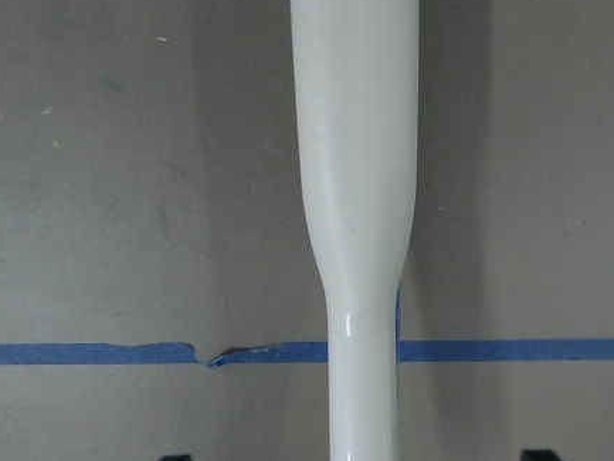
> What's the depth of the white brush located at (353,182) in this frame?
About 20.8 cm.
> Depth estimate for the point at (129,155), please.
About 26.5 cm.
> How far away from the viewer does the point at (586,282) sit?
About 27.4 cm.
> What depth does the camera see the point at (563,402) at?
About 28.7 cm.
> Can you tell how far the point at (139,329) is from the camera?
About 28.4 cm.
> I'd like the distance from the camera to the point at (261,183).
About 26.7 cm.
> Depth reading at the point at (38,383)?
About 29.2 cm.
> What is the depth value of the point at (491,324)?
About 27.9 cm.
